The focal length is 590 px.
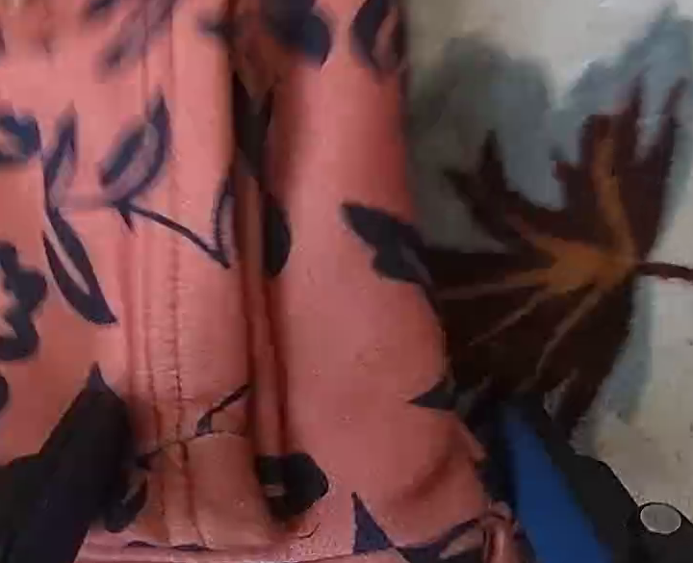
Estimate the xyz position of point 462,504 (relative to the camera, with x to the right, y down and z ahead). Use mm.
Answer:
(22, 41, 102)

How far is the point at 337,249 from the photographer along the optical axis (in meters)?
0.107

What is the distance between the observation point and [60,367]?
4.38 inches

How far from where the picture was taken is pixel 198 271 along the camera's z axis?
0.104 metres

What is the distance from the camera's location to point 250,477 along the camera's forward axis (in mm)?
101

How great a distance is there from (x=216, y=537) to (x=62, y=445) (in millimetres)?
31

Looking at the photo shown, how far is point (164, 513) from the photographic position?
0.097 m

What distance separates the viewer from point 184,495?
9.8cm

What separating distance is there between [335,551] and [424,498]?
0.062 ft

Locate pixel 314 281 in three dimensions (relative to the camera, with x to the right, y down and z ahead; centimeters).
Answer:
(-0.6, 0.0, 10.7)

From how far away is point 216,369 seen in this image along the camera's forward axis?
0.336 feet

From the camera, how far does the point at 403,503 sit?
10.0cm

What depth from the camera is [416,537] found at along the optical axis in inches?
3.92

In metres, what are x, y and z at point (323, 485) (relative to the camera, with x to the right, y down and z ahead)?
(-0.004, 0.037, 0.102)

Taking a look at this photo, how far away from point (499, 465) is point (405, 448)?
0.022m

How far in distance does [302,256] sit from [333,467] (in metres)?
0.039
